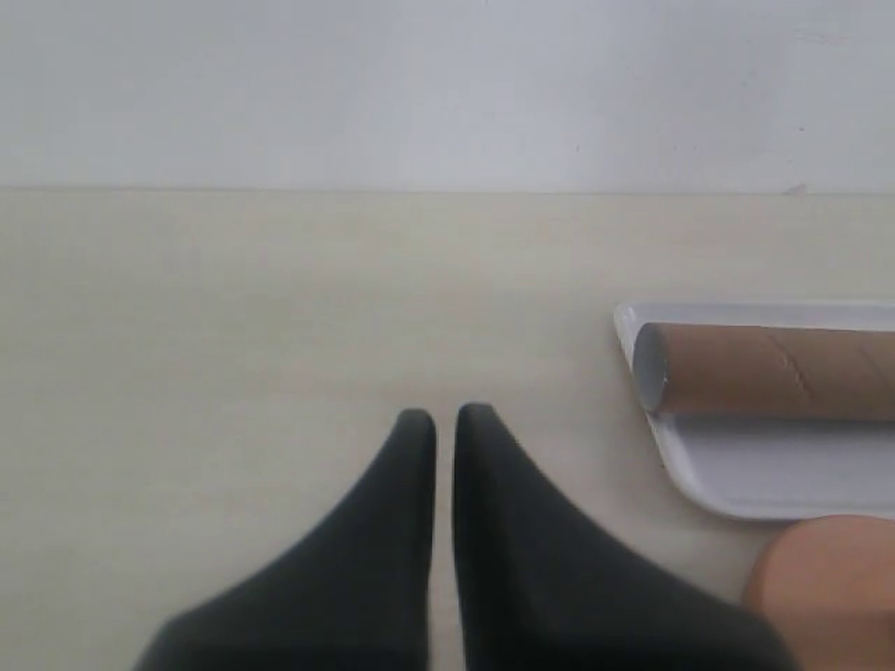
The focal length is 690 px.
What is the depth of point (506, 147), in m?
0.658
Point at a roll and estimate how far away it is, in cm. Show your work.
Position in the image: (694, 369)
Endpoints: (762, 416), (766, 328)
Span in pixels = √((766 - 762)² + (416 - 328)²) = 88 px
Real span ≈ 4.9 cm
Distance = focal length × real span / span in pixels = 690 × 4.9 / 88 = 38.4 cm
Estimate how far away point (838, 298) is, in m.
0.517
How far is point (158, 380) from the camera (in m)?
0.429
